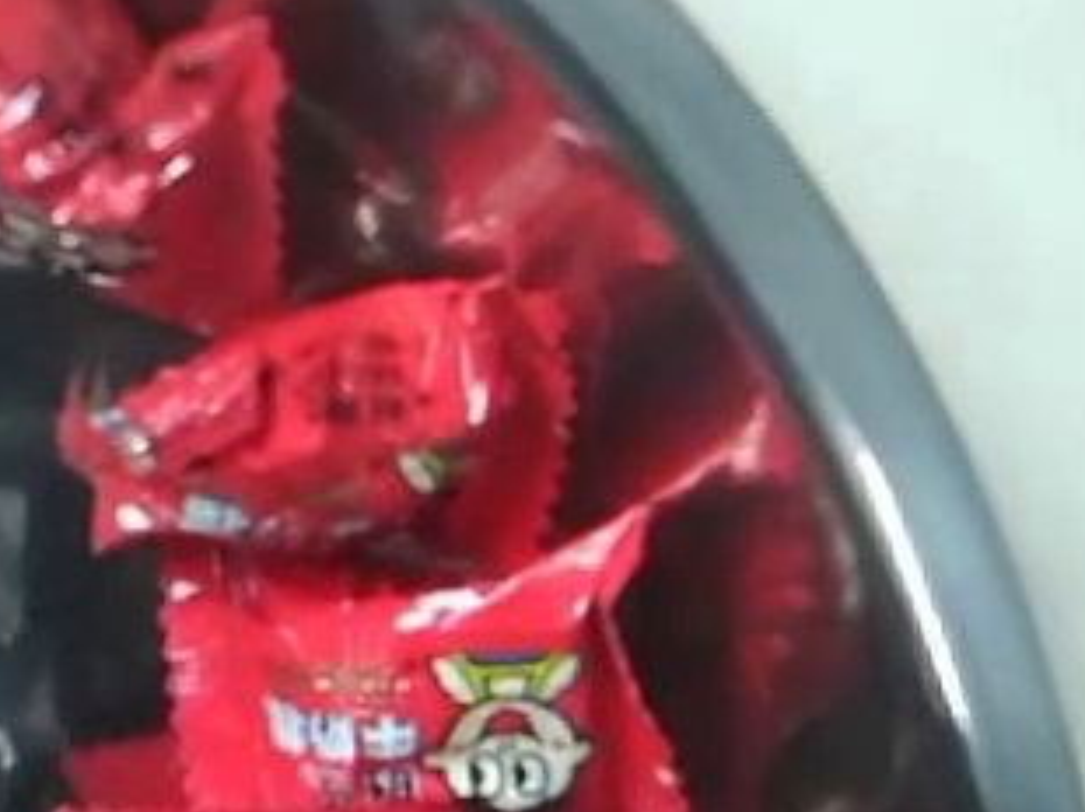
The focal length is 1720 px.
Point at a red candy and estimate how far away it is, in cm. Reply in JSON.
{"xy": [456, 705], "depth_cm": 12.9}
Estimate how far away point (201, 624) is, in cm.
13.8
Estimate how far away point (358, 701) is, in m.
0.13
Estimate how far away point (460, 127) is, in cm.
11.7
